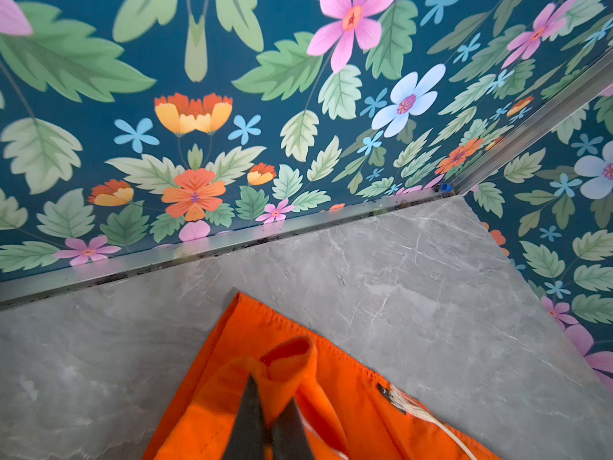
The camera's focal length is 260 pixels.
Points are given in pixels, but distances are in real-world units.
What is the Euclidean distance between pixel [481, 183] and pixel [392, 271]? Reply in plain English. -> roughly 0.353 m
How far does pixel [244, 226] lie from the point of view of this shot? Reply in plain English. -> That's 0.380 m.
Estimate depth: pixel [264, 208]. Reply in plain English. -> Close to 0.368 m.
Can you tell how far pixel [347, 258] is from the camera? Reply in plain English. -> The camera is 0.410 m from pixel [347, 258].
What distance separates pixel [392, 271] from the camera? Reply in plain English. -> Depth: 0.432 m.
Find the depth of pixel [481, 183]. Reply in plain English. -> I'd say 0.629 m.
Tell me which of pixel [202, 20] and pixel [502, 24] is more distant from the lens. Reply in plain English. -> Pixel [502, 24] is further away.
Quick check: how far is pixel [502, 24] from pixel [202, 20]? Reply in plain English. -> Looks like 0.304 m.
